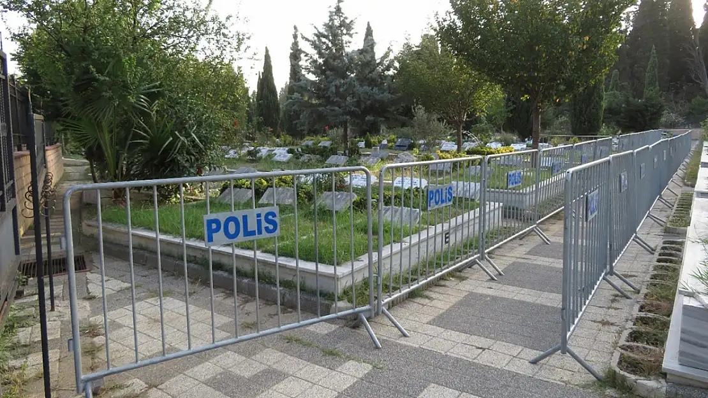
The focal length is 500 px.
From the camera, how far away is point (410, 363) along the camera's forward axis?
12.4 ft

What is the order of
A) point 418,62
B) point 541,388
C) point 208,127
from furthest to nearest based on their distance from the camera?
point 418,62 > point 208,127 > point 541,388

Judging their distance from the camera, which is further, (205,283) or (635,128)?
(635,128)

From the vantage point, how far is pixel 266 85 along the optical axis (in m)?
46.3

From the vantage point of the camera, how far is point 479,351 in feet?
13.1

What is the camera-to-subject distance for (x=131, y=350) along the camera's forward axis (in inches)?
161

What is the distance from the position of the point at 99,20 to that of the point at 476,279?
309 inches

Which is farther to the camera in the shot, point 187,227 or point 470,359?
point 187,227

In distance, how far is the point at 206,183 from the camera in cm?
371

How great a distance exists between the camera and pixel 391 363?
3.78m

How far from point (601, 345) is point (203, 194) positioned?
877cm

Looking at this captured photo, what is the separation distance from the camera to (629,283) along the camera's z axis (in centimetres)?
523

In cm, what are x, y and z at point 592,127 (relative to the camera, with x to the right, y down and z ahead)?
(1640, -490, 3412)

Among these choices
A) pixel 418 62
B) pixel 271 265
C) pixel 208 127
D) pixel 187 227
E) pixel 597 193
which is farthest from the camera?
pixel 418 62

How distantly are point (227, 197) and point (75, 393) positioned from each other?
19.9 ft

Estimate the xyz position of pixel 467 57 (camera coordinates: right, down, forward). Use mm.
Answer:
(3483, -4332, 15211)

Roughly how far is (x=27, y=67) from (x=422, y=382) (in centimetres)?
1487

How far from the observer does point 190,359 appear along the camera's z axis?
3.88 meters

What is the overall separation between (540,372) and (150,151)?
8485 millimetres

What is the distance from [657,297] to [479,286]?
1.73 m

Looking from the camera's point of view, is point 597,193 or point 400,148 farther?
point 400,148

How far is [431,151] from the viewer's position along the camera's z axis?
22438 mm

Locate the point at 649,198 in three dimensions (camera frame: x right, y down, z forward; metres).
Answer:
(4.85, -0.01, 8.16)
